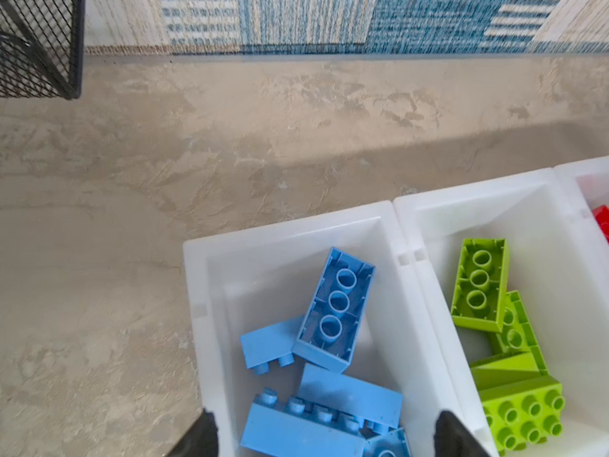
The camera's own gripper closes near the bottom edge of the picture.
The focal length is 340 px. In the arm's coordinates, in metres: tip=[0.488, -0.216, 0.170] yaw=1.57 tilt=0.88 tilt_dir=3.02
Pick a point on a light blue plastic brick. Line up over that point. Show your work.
Light blue plastic brick: pixel (339, 392)
Where the gripper would land: (295, 408)
Offset right in the image ~ 0.028 m
Offset up in the image ~ 0.007 m
Image right, in the arm's axes = (cos(yaw), sin(yaw)) = (cos(1.57), sin(1.57)) = (0.001, 1.000)
Image up, in the arm's axes = (-sin(yaw), cos(yaw)) = (-1.000, 0.001)
Move = offset right * image right + offset up * image up = 0.028 * (0.001, 1.000) + 0.007 * (-1.000, 0.001) = (-0.007, 0.028) m
New position = tip + move = (0.488, -0.216) + (-0.007, 0.028) = (0.481, -0.188) m
Length of the move = sqrt((-0.007)**2 + 0.028**2) = 0.029 m
Lined up already (within 0.02 m)? 0.029 >= 0.02, so no
